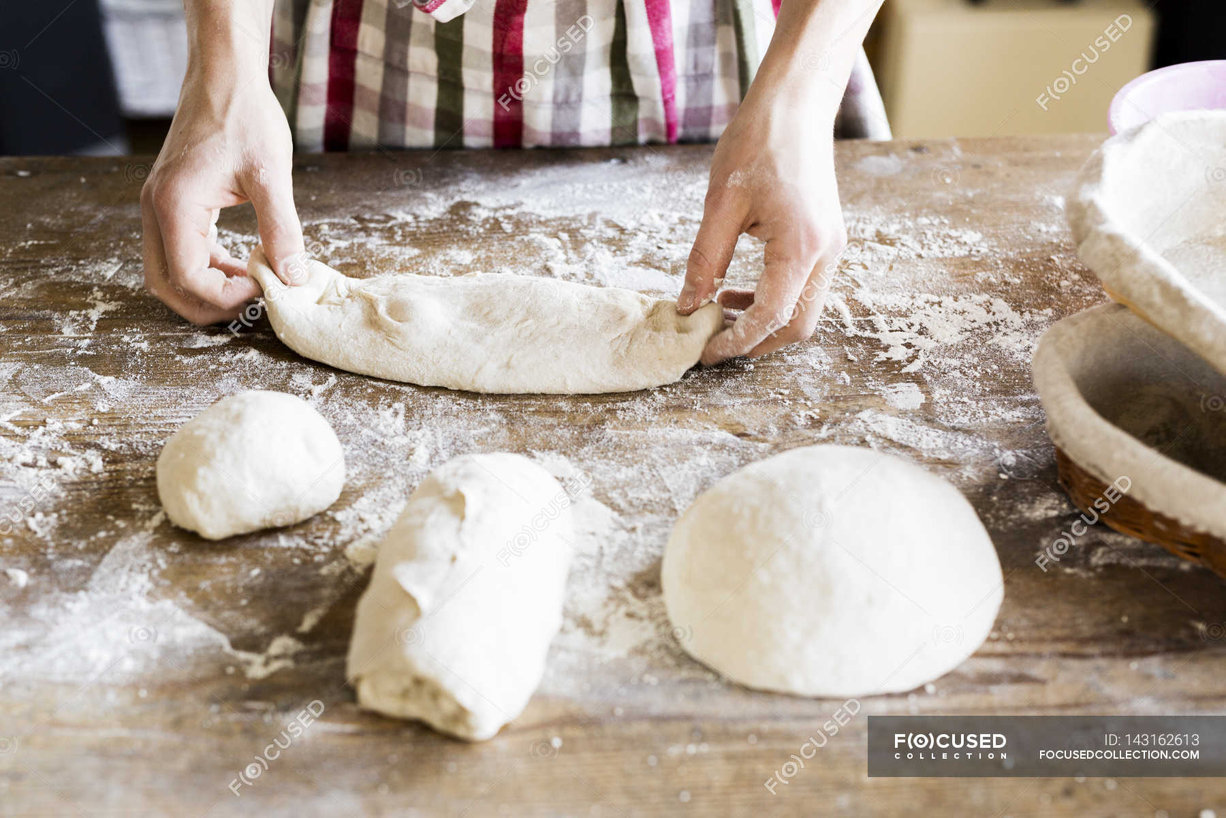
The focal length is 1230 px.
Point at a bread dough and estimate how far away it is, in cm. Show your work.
Location: (487, 330)
Opposite edges: (270, 311), (704, 345)
Apparent size = √((704 - 270)² + (345 - 311)²) = 435 px
True size ≈ 26.7 cm
Depth = focal length · true size / apparent size = 1230 · 26.7 / 435 = 75.5 cm
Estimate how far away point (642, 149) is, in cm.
96.7
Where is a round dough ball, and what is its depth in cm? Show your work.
Location: (830, 575)
Opposite edges: (661, 570), (1002, 580)
Apparent size = √((1002 - 661)² + (580 - 570)²) = 341 px
True size ≈ 16.4 cm
Depth = focal length · true size / apparent size = 1230 · 16.4 / 341 = 59.2 cm
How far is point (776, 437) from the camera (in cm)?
71.1
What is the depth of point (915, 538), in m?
0.594
